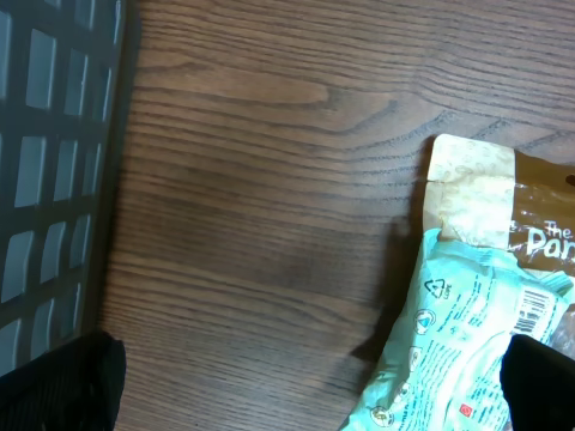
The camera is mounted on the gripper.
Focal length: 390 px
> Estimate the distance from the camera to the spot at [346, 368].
Approx. 24.2 centimeters.
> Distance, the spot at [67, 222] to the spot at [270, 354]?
Approx. 14.0 centimeters.
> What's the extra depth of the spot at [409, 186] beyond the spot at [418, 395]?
Approx. 3.6 centimeters.
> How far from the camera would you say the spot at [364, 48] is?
Approx. 22.0 centimeters.
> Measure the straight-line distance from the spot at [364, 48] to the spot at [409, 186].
Approx. 8.3 centimeters.
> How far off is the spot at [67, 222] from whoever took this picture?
Approx. 18.1 centimeters.
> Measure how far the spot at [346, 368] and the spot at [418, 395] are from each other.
Approx. 6.0 centimeters.
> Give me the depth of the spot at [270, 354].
Approx. 24.7 centimeters.
